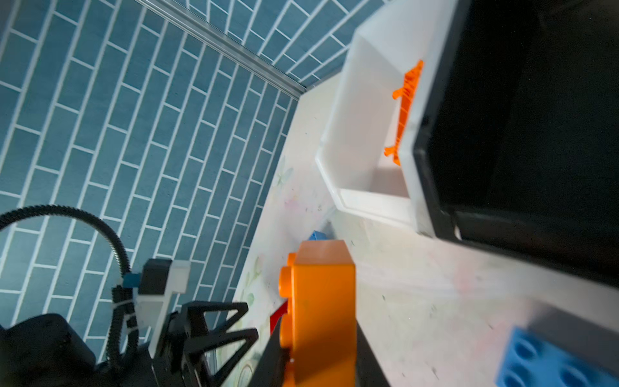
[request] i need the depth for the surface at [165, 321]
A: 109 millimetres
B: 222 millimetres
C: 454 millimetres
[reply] B
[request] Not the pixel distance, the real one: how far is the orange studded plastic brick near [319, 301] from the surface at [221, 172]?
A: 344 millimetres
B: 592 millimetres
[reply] B
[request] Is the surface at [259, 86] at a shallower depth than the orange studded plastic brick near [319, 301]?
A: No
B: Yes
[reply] A
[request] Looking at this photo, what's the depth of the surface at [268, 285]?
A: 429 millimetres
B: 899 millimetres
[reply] A
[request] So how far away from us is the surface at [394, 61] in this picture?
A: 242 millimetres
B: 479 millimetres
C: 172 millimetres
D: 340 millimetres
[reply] A
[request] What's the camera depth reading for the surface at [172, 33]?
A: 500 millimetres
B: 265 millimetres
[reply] A
